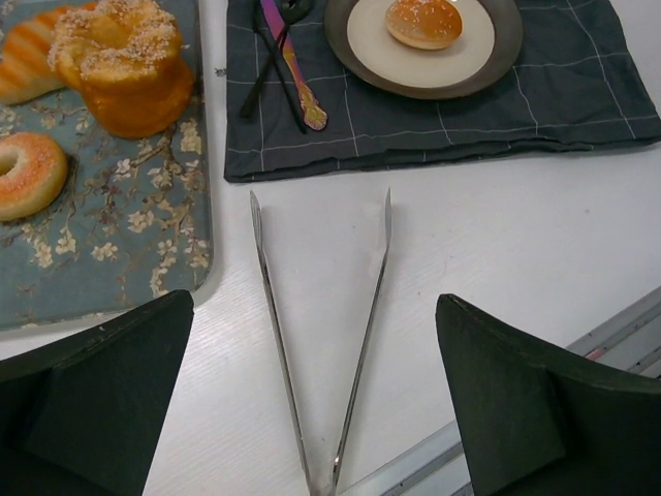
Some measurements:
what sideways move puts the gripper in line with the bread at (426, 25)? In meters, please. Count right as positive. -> +0.109
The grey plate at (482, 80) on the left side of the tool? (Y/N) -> N
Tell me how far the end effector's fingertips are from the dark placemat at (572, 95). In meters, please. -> 0.439
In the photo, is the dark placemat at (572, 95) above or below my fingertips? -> above
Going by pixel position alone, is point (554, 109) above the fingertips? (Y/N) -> Y
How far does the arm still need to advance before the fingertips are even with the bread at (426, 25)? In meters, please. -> 0.376
